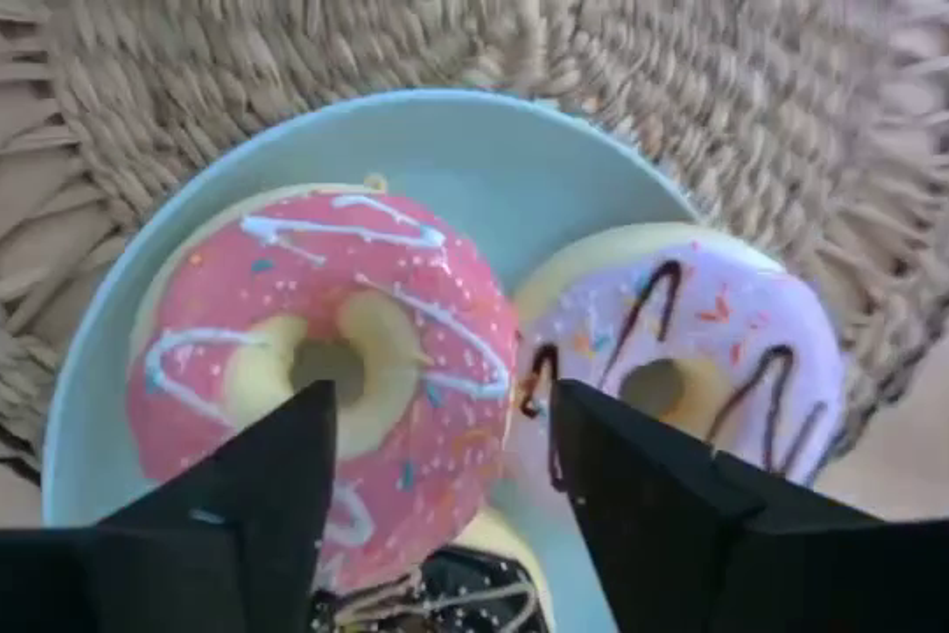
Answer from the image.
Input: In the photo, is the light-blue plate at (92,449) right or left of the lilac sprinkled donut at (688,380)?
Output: left
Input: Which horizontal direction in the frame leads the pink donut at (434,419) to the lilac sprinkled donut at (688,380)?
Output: right
